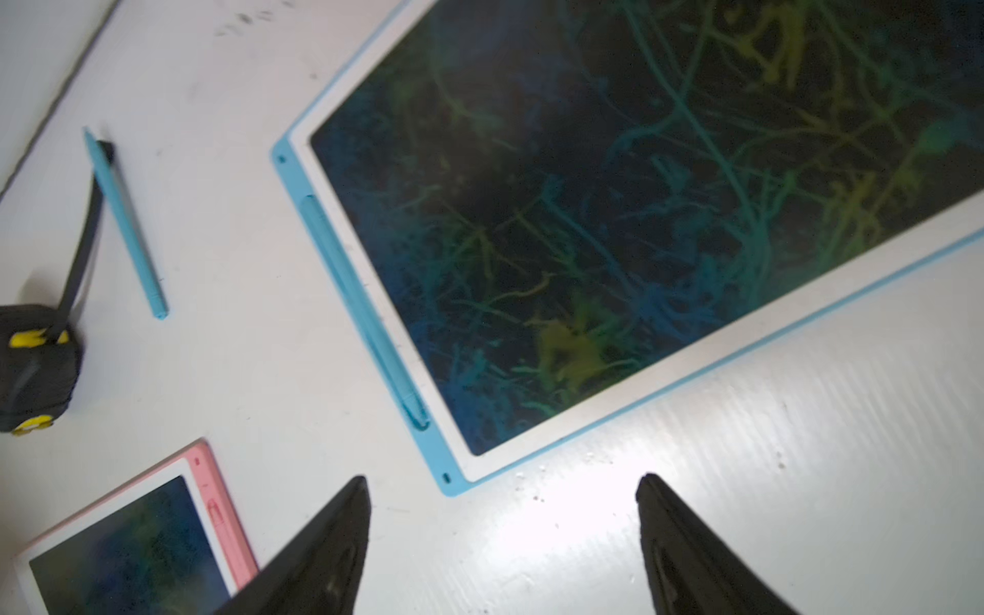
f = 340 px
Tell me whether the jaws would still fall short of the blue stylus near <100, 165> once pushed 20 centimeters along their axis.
Nope
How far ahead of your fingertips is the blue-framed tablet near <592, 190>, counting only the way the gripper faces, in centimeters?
7.7 centimeters
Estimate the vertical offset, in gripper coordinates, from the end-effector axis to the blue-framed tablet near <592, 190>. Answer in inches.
Up: 2.5 inches
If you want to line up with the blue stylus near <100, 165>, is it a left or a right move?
Left
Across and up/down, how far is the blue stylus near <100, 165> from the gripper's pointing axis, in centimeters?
Left: 25.3 centimeters, up: 6.4 centimeters
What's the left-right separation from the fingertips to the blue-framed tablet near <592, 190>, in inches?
Right: 1.5 inches
